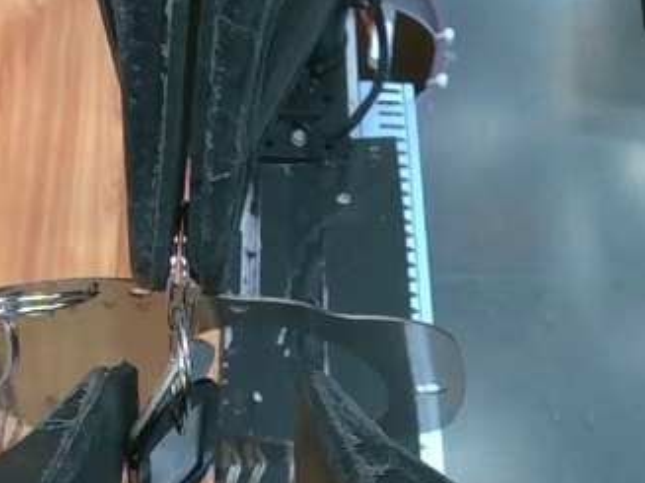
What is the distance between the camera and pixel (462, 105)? 63.3 cm
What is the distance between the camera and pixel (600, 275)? 57.8 cm
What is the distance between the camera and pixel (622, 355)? 55.1 cm
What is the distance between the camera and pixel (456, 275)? 56.4 cm
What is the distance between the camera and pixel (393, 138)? 60.9 cm
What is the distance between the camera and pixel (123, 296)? 14.7 cm
